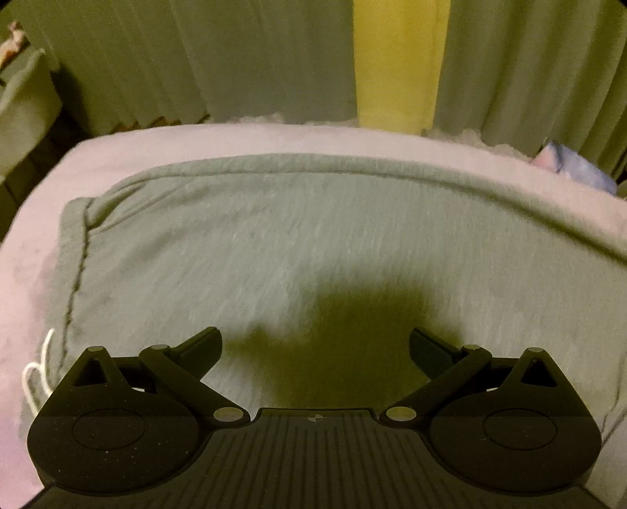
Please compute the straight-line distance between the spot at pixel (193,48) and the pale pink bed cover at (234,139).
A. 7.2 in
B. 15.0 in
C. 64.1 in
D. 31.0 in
D.
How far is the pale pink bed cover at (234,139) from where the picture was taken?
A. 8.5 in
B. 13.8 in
B.
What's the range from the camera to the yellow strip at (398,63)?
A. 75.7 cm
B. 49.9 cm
A.
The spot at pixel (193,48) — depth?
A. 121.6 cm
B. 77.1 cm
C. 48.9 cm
B.
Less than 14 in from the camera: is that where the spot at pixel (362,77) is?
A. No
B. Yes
A.
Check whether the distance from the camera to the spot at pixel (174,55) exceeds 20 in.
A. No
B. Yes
B.
